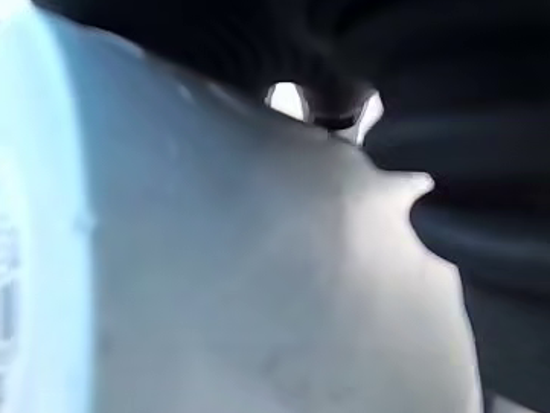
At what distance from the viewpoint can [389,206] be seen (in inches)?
3.11

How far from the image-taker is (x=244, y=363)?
62 mm

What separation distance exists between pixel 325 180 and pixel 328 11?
2.3cm

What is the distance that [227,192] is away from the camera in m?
0.07

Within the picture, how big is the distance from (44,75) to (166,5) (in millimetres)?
19

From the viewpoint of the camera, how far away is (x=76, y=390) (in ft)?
0.17

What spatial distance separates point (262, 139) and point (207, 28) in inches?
0.67

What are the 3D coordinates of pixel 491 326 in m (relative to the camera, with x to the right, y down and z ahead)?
(0.030, 0.016, 0.059)

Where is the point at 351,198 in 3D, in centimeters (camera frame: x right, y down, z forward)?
(1.2, -0.1, 7.5)

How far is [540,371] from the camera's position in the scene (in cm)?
5.6

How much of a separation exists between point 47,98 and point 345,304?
4.8 centimetres

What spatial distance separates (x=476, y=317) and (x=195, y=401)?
4.0 cm

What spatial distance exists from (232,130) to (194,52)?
0.047 ft

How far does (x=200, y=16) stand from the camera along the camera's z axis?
7.1 cm

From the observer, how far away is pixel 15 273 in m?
0.07

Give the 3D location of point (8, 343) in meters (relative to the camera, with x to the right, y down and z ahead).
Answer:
(-0.036, 0.019, 0.064)

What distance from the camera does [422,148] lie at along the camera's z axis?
0.200 feet

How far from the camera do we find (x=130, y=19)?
72mm
